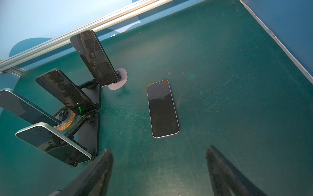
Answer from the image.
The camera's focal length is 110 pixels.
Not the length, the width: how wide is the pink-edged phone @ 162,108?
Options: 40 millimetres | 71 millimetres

71 millimetres

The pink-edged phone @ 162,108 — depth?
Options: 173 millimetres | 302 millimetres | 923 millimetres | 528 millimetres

302 millimetres

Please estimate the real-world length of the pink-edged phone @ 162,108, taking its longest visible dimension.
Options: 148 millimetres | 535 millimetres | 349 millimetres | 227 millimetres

148 millimetres

